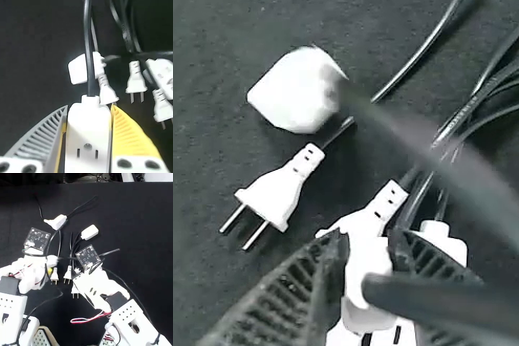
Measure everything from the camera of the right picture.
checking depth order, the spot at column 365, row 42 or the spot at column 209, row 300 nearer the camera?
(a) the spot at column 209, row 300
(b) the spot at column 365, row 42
(a) the spot at column 209, row 300
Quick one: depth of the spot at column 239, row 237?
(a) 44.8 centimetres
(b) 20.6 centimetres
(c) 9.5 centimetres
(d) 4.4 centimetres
(b) 20.6 centimetres
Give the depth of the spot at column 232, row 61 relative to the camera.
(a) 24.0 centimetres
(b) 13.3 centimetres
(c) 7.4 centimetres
(a) 24.0 centimetres
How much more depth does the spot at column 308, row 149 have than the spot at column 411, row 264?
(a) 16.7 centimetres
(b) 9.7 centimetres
(b) 9.7 centimetres
